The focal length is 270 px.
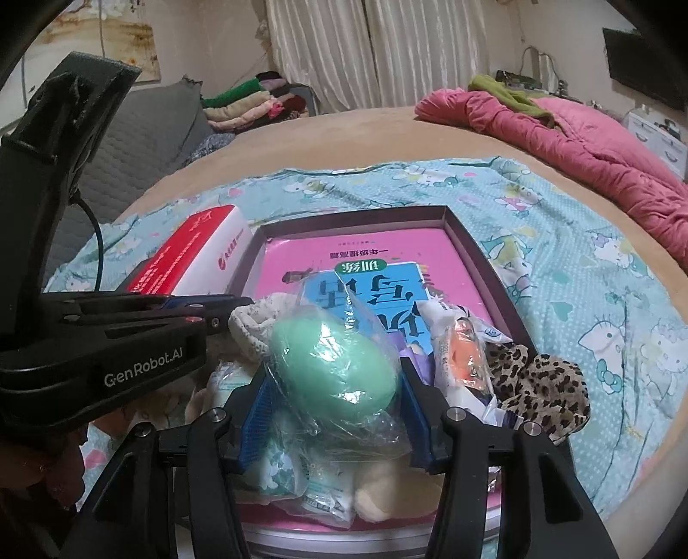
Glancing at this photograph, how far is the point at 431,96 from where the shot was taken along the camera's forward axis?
0.801 meters

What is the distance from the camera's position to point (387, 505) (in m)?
0.088

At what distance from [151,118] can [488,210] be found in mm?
1518

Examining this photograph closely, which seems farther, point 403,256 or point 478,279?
point 403,256

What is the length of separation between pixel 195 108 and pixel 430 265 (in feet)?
6.123

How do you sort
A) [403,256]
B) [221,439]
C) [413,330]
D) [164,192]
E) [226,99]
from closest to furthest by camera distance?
[221,439], [413,330], [403,256], [164,192], [226,99]

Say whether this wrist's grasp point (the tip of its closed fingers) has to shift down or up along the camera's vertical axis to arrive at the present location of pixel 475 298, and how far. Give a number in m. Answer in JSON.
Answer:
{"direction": "up", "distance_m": 0.033}

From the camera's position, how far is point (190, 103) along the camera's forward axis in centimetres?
119.2

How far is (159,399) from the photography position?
0.190 m

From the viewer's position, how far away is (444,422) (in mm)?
70

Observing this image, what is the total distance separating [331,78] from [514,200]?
2.627 metres

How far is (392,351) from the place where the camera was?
10.9cm

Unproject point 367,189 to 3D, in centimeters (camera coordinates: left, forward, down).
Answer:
(-4.7, 42.5, -17.7)

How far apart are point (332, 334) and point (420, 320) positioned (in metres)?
0.127

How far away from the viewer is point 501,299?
18.4cm

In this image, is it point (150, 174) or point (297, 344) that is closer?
point (297, 344)

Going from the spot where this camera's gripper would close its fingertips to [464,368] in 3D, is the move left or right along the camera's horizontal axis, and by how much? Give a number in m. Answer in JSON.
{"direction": "right", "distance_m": 0.057}

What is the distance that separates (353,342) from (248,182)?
22.26 inches

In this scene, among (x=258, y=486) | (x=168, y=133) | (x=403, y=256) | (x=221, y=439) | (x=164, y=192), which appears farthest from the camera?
(x=168, y=133)

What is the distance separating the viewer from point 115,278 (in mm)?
370

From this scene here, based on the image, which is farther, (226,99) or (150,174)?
(226,99)

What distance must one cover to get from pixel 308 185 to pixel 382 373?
454mm

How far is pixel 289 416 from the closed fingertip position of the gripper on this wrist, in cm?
3.8

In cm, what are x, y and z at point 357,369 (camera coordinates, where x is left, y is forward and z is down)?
(-0.6, 9.1, 2.6)

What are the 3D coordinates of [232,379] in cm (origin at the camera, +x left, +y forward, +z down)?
(5.3, 12.1, 4.3)

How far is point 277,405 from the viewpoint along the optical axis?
0.106 m

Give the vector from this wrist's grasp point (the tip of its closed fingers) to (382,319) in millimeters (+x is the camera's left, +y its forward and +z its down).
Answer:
(-34, 83, -16)
